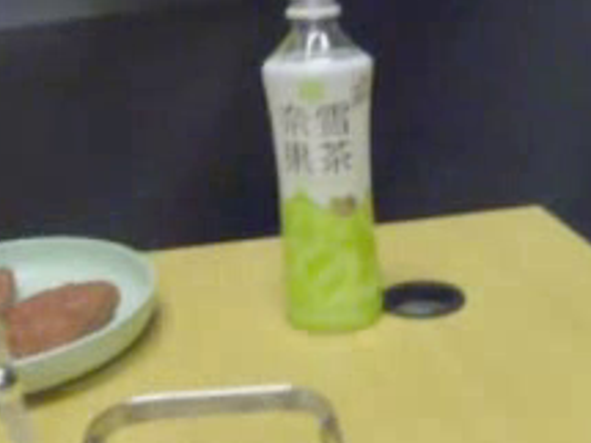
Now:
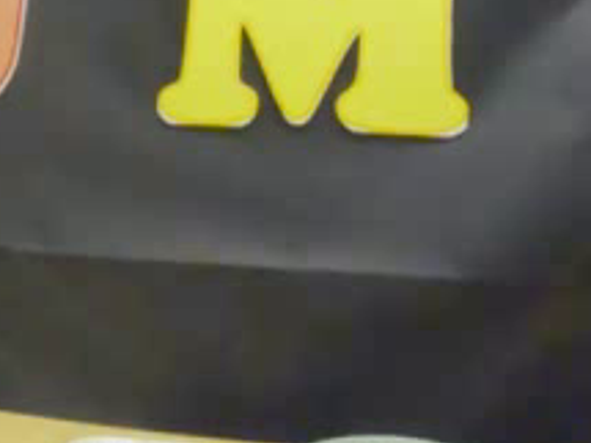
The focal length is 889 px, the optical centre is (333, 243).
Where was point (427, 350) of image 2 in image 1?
[74, 117]
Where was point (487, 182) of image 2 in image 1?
out of view
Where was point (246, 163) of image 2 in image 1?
out of view
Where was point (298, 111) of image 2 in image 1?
out of view
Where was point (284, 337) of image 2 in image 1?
out of view
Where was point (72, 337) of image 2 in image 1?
out of view
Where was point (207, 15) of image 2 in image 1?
out of view
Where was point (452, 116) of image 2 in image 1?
out of view
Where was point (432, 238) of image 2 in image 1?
out of view
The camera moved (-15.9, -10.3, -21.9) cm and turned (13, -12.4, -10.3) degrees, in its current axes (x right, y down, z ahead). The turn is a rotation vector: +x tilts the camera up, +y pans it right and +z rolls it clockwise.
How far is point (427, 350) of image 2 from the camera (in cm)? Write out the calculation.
In image 1: (74, 117)
Lens distortion: too large to triangulate
Depth ≈ 98.2 cm
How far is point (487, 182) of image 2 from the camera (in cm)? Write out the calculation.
In image 1: out of view, so can't triangulate
Depth ≈ 96.1 cm
